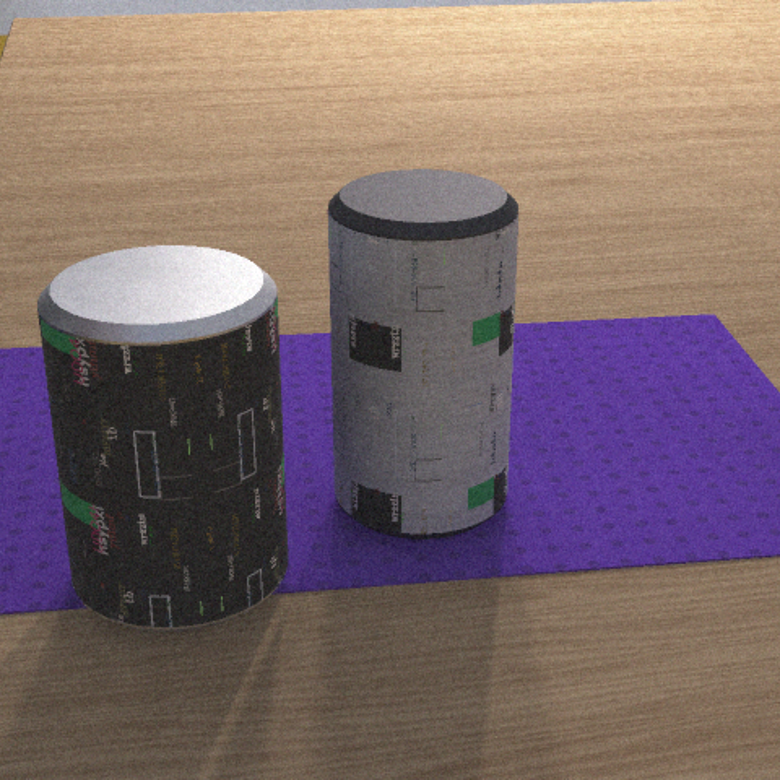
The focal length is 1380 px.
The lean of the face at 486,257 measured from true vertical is 0°.
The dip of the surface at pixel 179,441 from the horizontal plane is 90°.
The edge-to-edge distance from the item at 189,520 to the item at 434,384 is 1 inch.
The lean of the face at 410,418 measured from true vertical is 0°.
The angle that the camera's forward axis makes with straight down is 64°.
